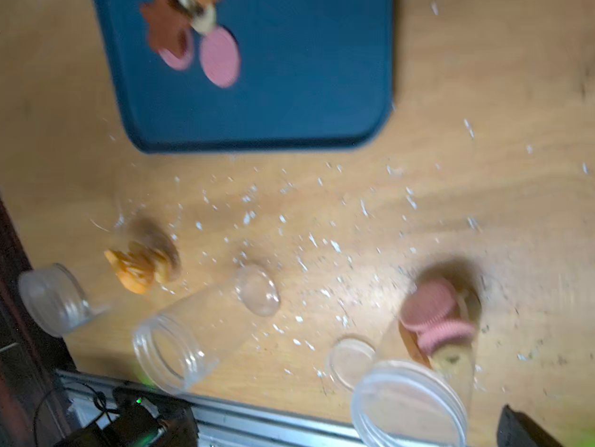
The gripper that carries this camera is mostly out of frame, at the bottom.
the blue tray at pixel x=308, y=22 sideways distance from gripper (cm): left: 3.0
distance, fingertips to the lid at pixel x=409, y=415 (cm): 8.6
fingers to the blue tray forward along the tool axis (cm): 22.9
